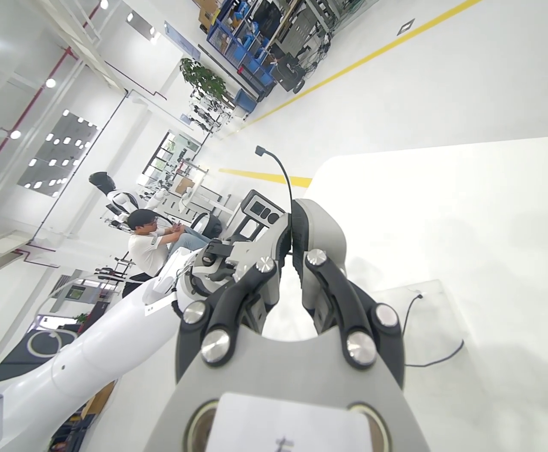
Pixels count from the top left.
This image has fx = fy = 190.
I need to know if the spot at column 492, row 196 is closer than 0.4 metres to the camera. Write 1 for yes and 0 for no.
Answer: 1
Order the spot at column 233, row 21 and the spot at column 355, row 13 by distance to the camera: which is closest? Answer in a sentence.
Answer: The closer one is the spot at column 355, row 13.
Do you think the spot at column 265, row 86 or the spot at column 397, row 355 is closer to the camera? Reply in plain English.
Answer: The spot at column 397, row 355, by the look of it.
Say which is more distant from the camera: the spot at column 392, row 200 or the spot at column 260, row 82. Answer in a sentence.
Answer: The spot at column 260, row 82 lies farther out.
How far is the spot at column 355, row 13 from the spot at column 492, row 196 (meters)? Tell me briefly.
Answer: Roughly 4.17 metres.
